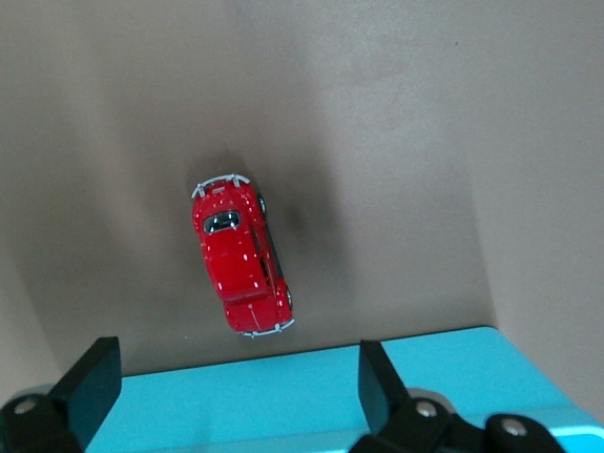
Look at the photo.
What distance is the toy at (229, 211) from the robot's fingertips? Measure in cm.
Approx. 10.4 cm.
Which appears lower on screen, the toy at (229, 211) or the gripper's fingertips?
The gripper's fingertips.
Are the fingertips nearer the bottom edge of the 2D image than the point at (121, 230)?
Yes.
